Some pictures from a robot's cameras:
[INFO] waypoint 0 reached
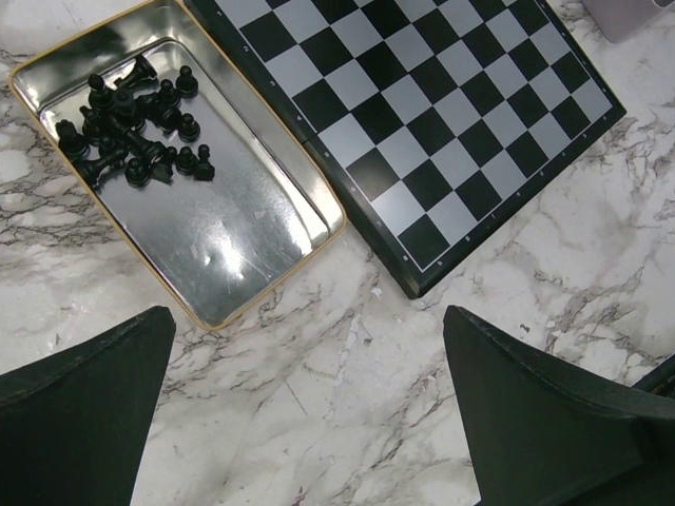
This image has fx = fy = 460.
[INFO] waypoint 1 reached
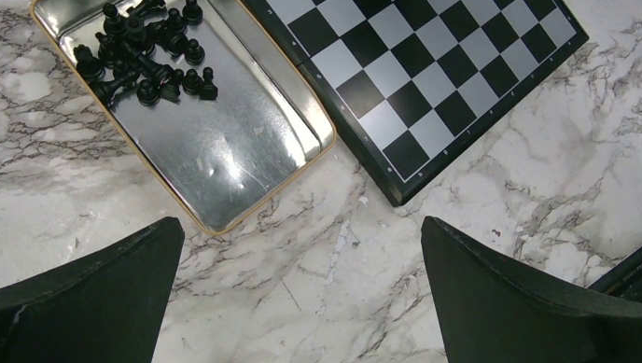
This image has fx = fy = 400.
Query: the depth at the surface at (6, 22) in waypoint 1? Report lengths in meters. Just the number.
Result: 0.287
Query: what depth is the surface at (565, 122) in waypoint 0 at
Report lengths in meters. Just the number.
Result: 0.403
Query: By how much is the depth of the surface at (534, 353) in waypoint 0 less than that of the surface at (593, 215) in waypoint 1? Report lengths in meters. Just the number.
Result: 0.301
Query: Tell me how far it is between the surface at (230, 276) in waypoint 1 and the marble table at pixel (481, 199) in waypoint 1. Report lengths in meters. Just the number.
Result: 0.232
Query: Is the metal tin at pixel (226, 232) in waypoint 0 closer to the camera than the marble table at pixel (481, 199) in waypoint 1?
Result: Yes
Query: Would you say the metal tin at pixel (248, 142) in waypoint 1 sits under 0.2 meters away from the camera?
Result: No
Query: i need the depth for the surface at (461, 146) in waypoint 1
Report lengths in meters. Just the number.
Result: 0.354
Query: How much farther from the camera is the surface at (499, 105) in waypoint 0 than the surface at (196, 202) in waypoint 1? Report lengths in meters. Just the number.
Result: 0.082
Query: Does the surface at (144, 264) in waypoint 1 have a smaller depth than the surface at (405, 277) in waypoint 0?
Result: Yes
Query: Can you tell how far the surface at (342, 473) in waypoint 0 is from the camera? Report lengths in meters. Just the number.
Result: 0.317
